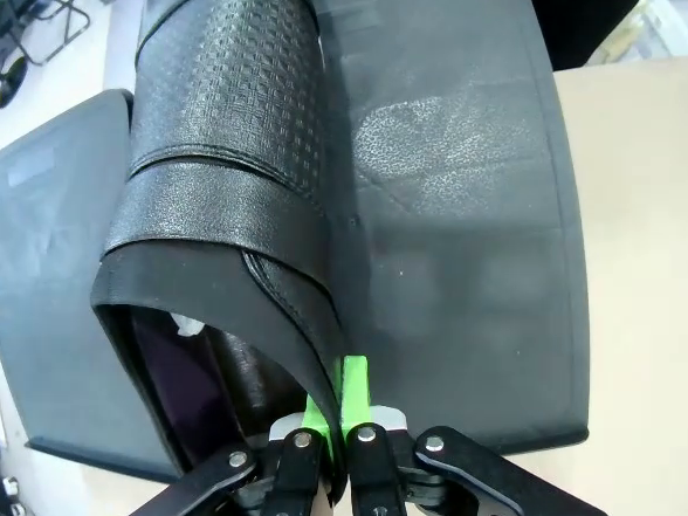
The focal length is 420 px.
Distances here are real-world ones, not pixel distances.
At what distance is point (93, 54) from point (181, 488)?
90.70 inches

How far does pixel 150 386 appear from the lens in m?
0.13

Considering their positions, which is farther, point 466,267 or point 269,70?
point 466,267

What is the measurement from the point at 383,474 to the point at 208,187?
3.39 inches

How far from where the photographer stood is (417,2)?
176 mm

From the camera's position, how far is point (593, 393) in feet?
0.77

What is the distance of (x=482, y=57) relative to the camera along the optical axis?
17.3 cm

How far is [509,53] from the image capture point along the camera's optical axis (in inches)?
6.66

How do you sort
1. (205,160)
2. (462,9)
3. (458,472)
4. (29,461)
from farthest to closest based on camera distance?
(29,461), (462,9), (205,160), (458,472)

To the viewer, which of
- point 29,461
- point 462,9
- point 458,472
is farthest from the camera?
point 29,461

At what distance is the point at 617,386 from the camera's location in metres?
0.23

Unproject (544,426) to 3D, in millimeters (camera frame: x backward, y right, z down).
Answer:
(-188, 103, 85)

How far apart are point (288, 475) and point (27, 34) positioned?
3.20 metres

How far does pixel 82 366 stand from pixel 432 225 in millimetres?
247

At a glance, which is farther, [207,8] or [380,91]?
[380,91]

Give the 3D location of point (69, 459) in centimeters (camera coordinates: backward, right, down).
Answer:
(-25.9, -21.6, 15.8)

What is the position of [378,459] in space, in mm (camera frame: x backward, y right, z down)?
(-94, 8, 48)

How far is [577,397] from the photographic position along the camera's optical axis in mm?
183

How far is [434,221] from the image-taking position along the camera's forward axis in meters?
0.19

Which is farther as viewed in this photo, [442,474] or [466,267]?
[466,267]

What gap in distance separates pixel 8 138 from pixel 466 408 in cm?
272.6

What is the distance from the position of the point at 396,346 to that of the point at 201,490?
0.13m

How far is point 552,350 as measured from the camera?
0.602 ft
